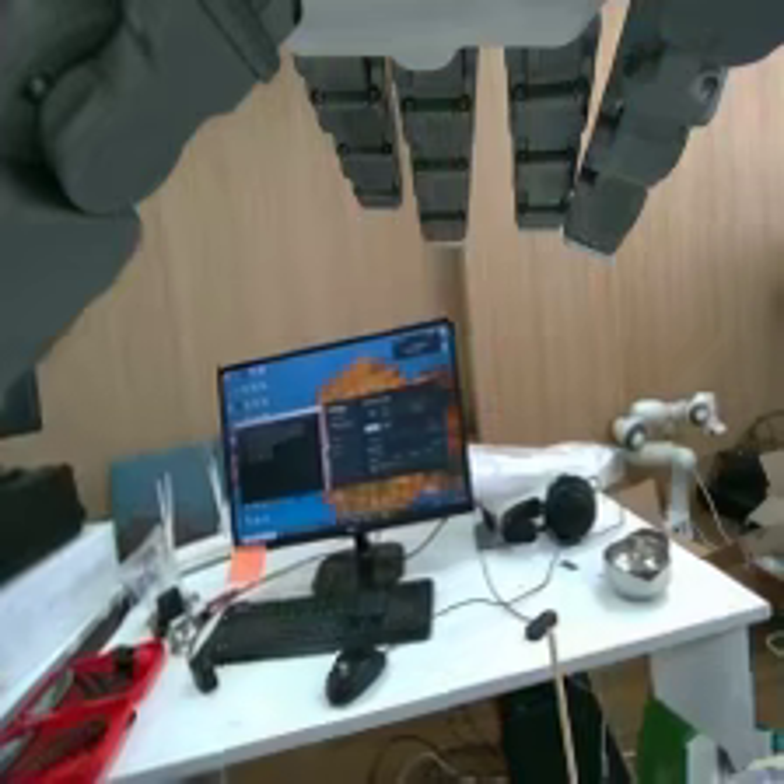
Along its longest axis, how long is the monitor?
Answer:
53.9 cm
Before the grasp: does the metal bowl fit within a 4 cm grip aperture? (Y/N)
Answer:
N
Which is closer: the monitor, the metal bowl?
Answer:
the metal bowl
